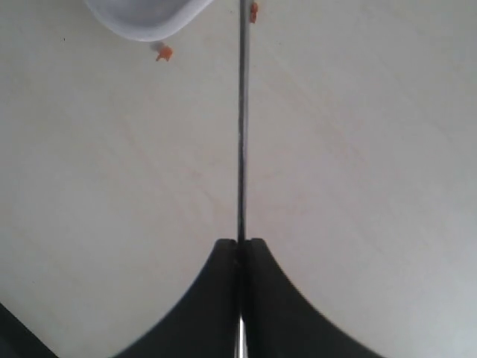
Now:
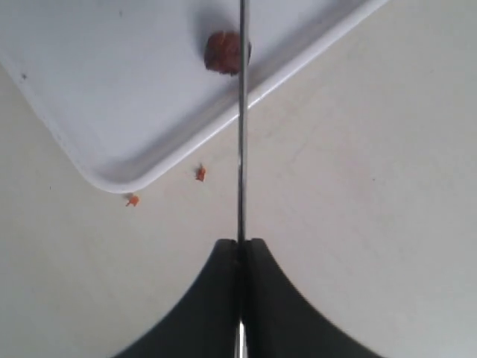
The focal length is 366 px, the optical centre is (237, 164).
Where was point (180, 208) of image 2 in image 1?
[225, 63]
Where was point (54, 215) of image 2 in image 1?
[74, 74]
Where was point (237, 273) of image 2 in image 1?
on the gripper
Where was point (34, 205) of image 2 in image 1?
[51, 63]
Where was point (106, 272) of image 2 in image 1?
[142, 143]
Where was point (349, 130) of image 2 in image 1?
out of view
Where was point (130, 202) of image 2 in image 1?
[160, 56]
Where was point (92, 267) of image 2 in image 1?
[127, 137]
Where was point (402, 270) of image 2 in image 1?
out of view
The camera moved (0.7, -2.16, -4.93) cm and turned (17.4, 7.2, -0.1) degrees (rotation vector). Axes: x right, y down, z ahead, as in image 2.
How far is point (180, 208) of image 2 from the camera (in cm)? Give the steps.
In image 1: (225, 63)
Lens distortion: small
With the camera's turn undone = (225, 63) rotated by (-17.4, -7.2, 0.1) degrees = (180, 176)
Disparity in y = 176 - 208 = -32 px
Pixels from centre = 176 - 164 = 12 px
Depth = (focal length * move down - pixels from centre * move ahead) / disparity = (366 * (-2.16) - 12 * (-4.93)) / (-32) = (-790.56 - (-59.16)) / (-32) = -731.4 / (-32) = 22.9 cm
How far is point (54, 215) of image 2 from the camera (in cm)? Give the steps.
In image 1: (74, 74)
Lens distortion: small
With the camera's turn undone = (74, 74) rotated by (-17.4, -7.2, 0.1) degrees = (21, 185)
Disparity in x = 21 - 54 = -33 px
Pixels from centre = 21 - 237 = -216 px
Depth = (focal length * move right - pixels from centre * move ahead) / disparity = (366 * 0.7 - (-216) * (-4.93)) / (-33) = (256.2 - 1064.88) / (-33) = -808.68 / (-33) = 24.5 cm
